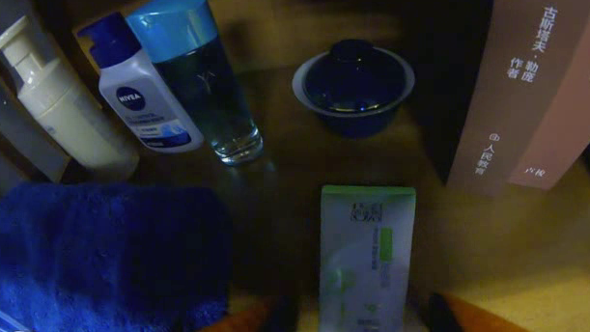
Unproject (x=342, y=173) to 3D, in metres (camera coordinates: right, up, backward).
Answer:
(0.030, -0.005, -0.199)

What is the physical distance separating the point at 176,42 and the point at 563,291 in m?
0.253

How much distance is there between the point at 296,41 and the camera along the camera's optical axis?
26.5 centimetres

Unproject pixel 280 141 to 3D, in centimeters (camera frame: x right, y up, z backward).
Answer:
(-1.1, 2.0, -23.0)

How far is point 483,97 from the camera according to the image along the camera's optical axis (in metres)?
0.105

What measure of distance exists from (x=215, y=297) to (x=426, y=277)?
4.49 inches

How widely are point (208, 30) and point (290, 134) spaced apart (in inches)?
4.24

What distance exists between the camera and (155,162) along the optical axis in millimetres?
254

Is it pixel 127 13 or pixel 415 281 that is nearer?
pixel 415 281

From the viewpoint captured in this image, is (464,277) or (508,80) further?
(464,277)

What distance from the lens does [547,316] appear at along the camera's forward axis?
0.107 m

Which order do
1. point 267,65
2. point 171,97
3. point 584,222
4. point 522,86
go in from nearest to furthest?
point 522,86 < point 584,222 < point 171,97 < point 267,65

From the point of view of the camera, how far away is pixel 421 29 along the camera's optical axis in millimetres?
233

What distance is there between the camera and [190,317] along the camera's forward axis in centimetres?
13.4

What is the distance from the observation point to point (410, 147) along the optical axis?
19.8cm

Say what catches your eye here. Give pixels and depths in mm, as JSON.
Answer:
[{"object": "blue towel", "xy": [100, 271], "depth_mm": 119}, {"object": "white tube", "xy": [362, 299], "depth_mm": 135}, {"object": "dark blue lidded bowl", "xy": [354, 87], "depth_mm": 171}]

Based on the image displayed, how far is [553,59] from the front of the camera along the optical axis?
7.8cm
